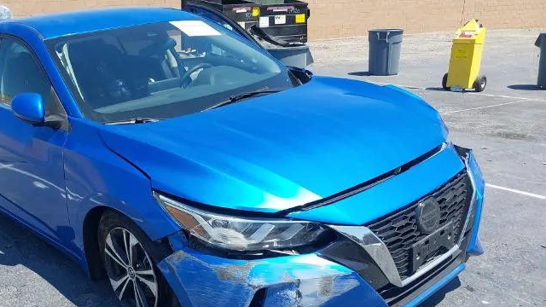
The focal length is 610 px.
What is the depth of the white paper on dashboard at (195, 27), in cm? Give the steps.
Opposite edges: (170, 21), (221, 34)
Physical size ≈ 38.9 cm
Apparent size = √((221 - 170)² + (34 - 21)²) = 53 px
Distance = focal length · physical size / apparent size = 610 · 38.9 / 53 = 447.7 cm
